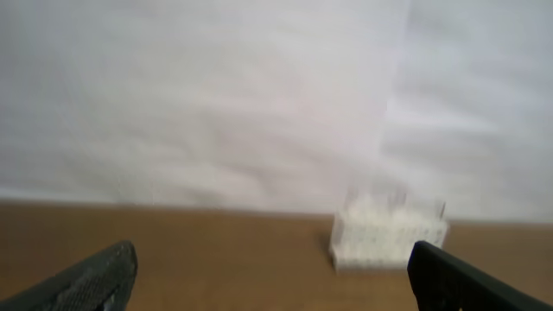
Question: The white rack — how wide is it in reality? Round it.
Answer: 19 cm.

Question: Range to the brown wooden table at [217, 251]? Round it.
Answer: 50 cm.

